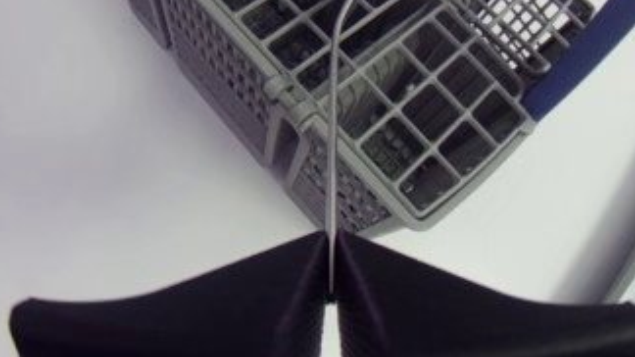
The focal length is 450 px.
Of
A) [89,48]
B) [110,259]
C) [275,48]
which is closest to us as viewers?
[275,48]

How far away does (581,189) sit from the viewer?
286 mm

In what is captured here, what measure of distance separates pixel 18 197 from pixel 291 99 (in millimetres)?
197

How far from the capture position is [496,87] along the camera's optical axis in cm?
14.7

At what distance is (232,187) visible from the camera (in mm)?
249

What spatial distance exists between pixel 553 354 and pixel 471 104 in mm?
119

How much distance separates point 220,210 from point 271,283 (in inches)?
7.15

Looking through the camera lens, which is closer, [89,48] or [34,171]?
[34,171]

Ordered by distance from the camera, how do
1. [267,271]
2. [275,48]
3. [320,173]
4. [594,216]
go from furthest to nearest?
[594,216] > [320,173] > [275,48] > [267,271]

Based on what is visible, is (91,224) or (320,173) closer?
(320,173)

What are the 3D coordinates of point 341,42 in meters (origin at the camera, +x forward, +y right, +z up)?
(0.148, 0.008, 0.047)

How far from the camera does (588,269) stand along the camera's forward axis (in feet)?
0.889

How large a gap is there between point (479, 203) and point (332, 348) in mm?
127

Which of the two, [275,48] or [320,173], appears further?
[320,173]

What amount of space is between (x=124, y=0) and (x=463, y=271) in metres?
0.282

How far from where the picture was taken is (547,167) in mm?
286

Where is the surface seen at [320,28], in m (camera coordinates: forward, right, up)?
(0.153, 0.001, 0.053)

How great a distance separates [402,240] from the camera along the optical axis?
0.257 metres

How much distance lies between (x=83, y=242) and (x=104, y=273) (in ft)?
0.072

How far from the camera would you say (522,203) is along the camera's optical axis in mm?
275

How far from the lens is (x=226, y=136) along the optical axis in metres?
0.256

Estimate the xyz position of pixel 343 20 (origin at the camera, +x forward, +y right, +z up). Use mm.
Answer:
(140, 9, 52)

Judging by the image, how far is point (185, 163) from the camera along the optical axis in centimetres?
24.8
